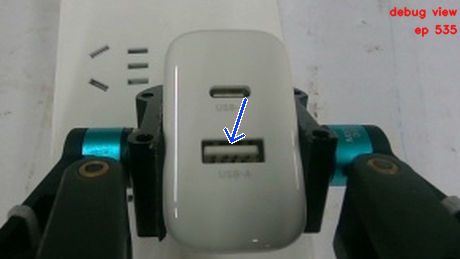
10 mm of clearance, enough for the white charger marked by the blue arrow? no
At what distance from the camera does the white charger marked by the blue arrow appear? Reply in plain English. Maybe 84 mm.
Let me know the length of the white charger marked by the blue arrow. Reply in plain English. 59 mm, roughly.
